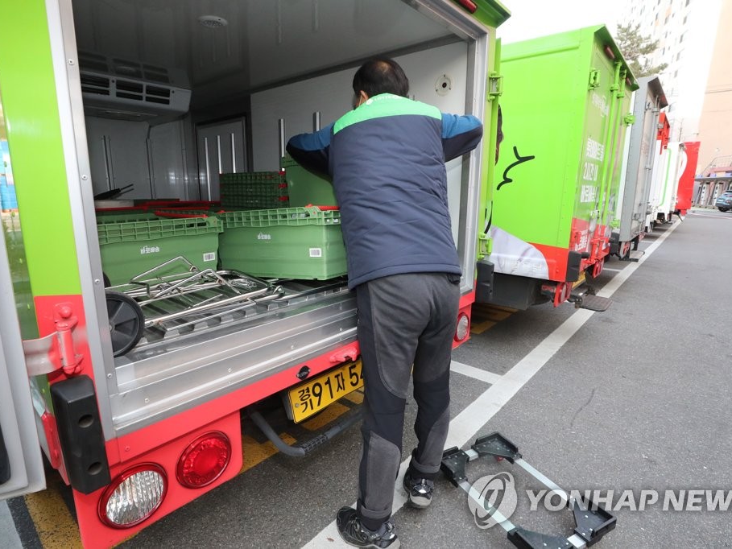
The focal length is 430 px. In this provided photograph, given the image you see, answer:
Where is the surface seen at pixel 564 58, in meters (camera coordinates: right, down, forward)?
(1.66, -1.82, 3.63)

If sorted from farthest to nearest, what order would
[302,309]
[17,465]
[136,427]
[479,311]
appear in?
[479,311] > [302,309] > [136,427] > [17,465]

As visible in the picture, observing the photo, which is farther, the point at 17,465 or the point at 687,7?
the point at 687,7

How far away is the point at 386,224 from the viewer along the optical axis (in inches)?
72.8

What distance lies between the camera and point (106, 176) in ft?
14.1

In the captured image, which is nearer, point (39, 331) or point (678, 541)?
point (39, 331)

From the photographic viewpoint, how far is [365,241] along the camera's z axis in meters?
1.87

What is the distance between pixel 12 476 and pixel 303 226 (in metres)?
1.55

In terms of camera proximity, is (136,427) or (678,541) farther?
(678,541)

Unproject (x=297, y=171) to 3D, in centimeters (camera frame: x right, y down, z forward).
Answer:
(-47, -71, 292)

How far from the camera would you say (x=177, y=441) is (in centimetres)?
149

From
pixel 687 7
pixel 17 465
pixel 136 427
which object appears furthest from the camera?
pixel 687 7

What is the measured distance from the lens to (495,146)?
292 cm

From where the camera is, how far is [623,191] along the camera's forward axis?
577 cm

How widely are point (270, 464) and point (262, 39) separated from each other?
2856 mm

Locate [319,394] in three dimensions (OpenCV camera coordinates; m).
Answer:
(-0.24, 0.61, 2.15)

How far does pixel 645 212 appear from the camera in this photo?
788 cm

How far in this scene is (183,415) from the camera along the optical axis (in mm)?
1438

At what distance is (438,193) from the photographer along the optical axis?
201 centimetres

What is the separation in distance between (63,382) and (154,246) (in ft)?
4.44

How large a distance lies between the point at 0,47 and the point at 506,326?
5.12m

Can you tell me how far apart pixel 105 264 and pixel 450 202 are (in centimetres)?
208

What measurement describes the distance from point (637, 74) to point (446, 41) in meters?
24.8
